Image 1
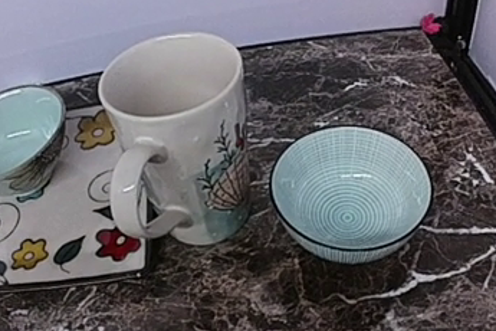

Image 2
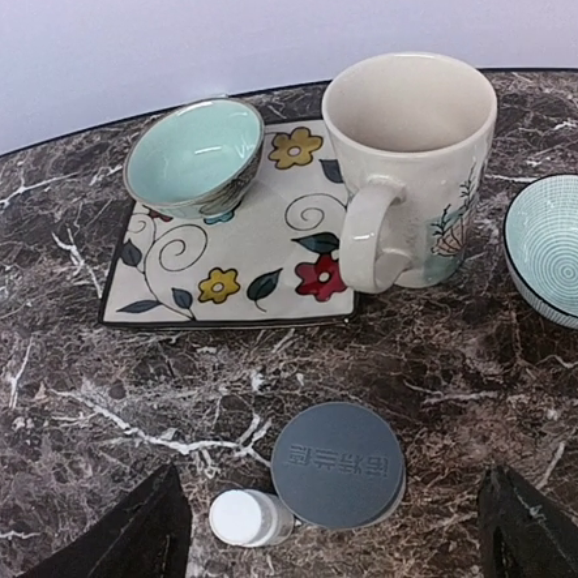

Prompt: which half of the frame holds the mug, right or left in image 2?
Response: right

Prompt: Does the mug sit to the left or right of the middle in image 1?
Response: left

